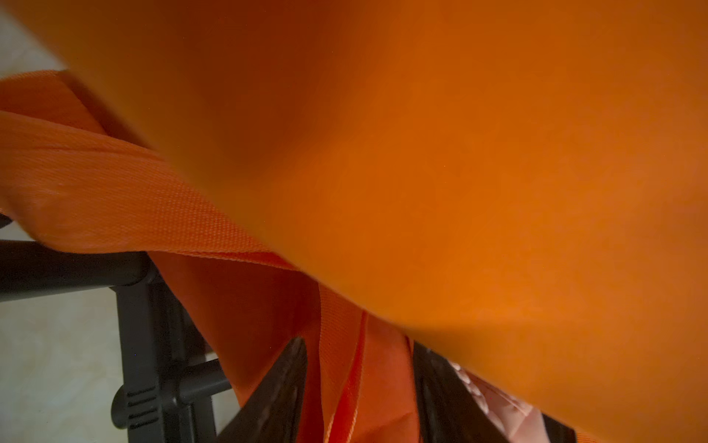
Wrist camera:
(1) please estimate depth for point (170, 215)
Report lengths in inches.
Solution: 3.7in
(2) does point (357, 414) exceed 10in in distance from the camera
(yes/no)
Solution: No
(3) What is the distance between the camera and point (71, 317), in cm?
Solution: 17.6cm
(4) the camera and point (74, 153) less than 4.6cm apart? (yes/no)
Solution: No
